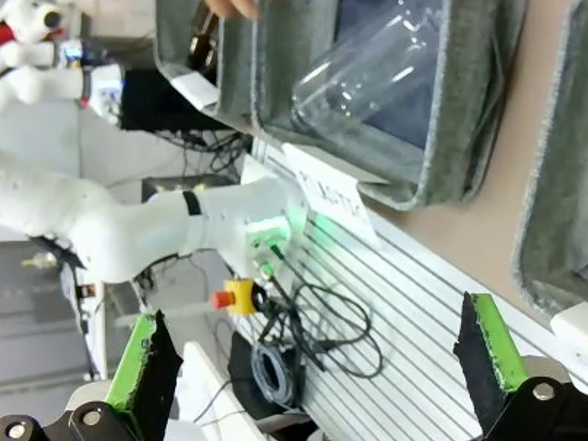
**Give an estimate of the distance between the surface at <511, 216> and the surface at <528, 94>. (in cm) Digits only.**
10.8

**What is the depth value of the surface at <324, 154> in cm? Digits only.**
55.3

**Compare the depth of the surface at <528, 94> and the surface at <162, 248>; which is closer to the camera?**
surface at <528, 94>

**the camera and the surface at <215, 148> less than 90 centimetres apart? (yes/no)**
No

